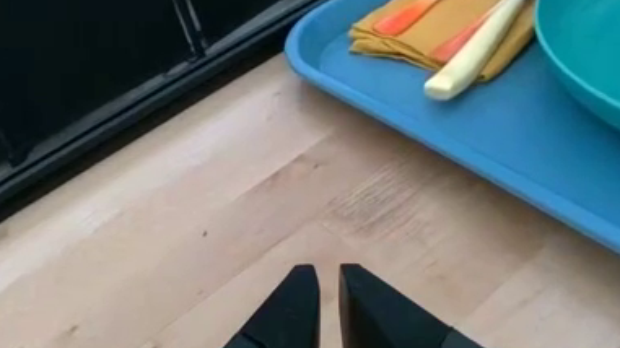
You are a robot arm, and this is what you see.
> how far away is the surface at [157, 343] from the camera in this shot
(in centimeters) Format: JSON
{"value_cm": 24}
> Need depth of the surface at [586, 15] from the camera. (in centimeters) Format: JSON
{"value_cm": 34}
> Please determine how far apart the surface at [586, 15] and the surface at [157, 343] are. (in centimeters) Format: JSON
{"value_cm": 31}
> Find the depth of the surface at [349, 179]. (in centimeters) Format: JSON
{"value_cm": 30}
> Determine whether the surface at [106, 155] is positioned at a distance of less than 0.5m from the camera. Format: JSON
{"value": true}
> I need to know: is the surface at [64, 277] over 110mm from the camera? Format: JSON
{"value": true}
